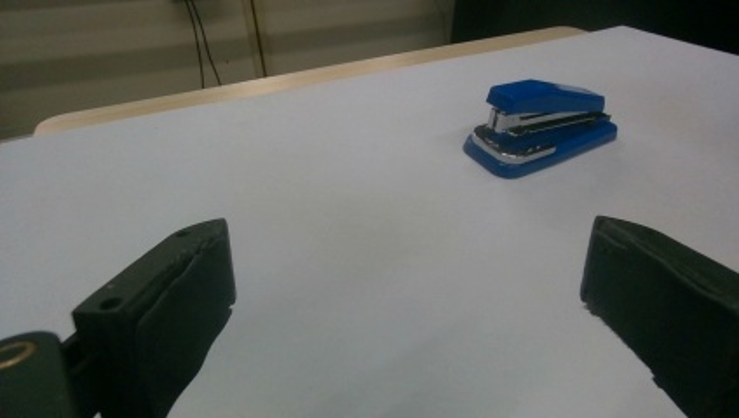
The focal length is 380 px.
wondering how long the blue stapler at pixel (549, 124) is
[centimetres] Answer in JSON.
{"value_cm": 11.7}
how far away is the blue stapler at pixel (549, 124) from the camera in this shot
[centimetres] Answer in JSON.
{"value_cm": 29.3}
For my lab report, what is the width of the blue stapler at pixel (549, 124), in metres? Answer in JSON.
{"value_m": 0.068}
